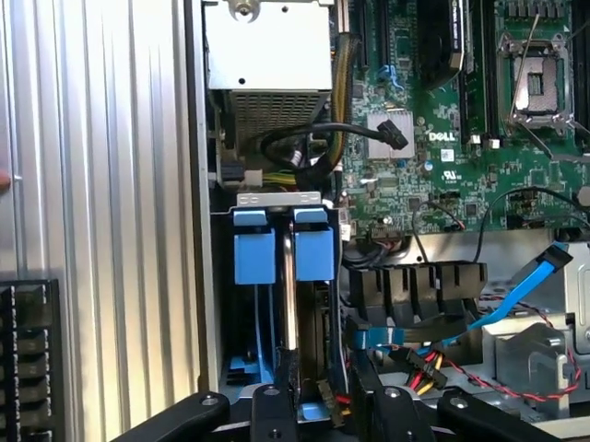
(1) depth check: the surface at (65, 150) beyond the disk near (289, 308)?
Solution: yes
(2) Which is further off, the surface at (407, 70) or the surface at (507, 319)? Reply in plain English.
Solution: Farther: the surface at (407, 70)
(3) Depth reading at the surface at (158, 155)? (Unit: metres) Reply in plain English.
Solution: Somewhere near 0.340 m.
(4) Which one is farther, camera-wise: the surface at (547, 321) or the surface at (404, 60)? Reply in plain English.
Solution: The more distant is the surface at (404, 60).
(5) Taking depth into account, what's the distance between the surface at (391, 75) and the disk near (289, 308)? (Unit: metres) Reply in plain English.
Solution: Approximately 0.239 m.
